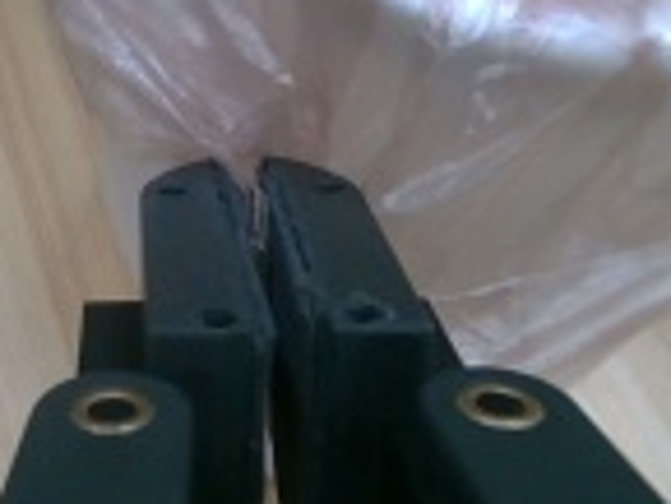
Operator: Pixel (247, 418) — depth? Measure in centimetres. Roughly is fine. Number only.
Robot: 8
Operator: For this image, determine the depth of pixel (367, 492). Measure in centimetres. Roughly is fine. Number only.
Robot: 8
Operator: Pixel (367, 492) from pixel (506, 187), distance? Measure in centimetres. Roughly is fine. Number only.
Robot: 6
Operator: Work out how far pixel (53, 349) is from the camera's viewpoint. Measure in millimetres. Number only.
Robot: 228
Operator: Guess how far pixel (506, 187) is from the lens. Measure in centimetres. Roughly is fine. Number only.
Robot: 14
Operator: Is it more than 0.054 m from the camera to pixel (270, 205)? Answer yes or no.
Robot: Yes.
